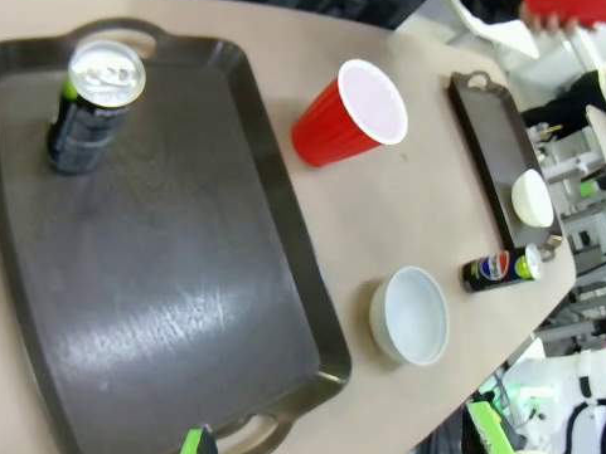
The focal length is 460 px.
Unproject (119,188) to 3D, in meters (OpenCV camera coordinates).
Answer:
(-0.158, -0.035, 0.370)

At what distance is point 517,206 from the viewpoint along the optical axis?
2.670ft

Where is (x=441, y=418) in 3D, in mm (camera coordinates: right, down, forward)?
(183, 250, 546)

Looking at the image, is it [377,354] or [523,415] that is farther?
[523,415]

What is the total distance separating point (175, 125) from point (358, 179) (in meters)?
0.251

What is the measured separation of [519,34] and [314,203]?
45.81 inches

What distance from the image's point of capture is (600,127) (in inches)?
68.01

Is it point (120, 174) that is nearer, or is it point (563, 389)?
point (120, 174)

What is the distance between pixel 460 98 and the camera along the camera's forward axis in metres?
0.789

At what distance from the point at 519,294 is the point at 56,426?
30.09 inches

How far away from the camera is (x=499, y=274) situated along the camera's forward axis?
0.599 m

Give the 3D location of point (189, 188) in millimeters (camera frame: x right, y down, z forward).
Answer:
(-106, -37, 417)

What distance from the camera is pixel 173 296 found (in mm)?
379

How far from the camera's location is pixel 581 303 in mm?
2318

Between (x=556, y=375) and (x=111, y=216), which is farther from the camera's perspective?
(x=556, y=375)

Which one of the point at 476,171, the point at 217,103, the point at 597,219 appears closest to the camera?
the point at 217,103

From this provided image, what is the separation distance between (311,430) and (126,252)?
10.08 inches

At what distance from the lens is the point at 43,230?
31.7 cm

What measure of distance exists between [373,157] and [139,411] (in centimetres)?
43.3

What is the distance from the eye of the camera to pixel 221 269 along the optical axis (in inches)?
16.39

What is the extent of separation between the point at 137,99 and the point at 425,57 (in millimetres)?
592

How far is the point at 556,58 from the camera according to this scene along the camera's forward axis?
2602mm

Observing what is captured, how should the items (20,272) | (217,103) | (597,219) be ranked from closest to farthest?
(20,272), (217,103), (597,219)
